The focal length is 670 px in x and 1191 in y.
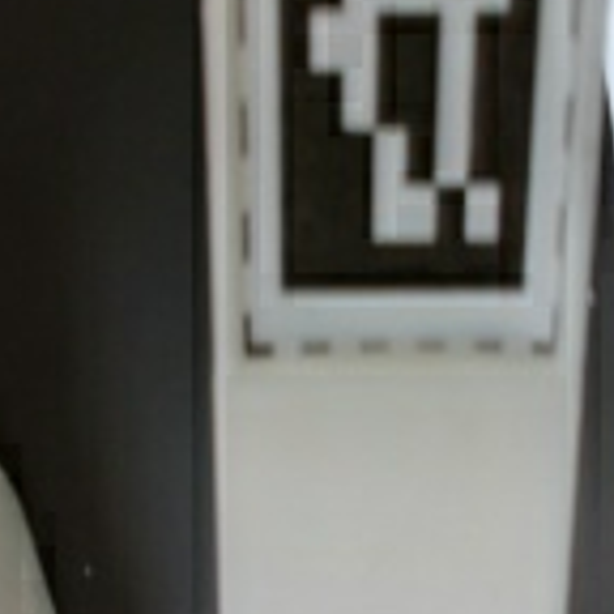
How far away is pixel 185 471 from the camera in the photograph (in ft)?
0.503

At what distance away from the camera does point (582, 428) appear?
14.4cm

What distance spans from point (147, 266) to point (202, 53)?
0.029 m

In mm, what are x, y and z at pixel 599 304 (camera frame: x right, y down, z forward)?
(61, 0, 139)

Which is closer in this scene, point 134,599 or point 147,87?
point 147,87

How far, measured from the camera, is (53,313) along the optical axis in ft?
0.491

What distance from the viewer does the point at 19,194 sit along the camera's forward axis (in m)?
0.146

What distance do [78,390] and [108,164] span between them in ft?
0.099

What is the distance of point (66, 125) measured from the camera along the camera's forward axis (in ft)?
0.467

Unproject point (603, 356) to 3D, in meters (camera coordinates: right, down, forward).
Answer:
(0.063, 0.006, 0.141)

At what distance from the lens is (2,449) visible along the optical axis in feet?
0.510

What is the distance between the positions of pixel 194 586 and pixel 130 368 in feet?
0.107

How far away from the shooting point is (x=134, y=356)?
0.491 feet

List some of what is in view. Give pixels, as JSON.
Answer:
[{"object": "held leg", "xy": [385, 505]}]

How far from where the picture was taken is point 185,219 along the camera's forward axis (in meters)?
0.143
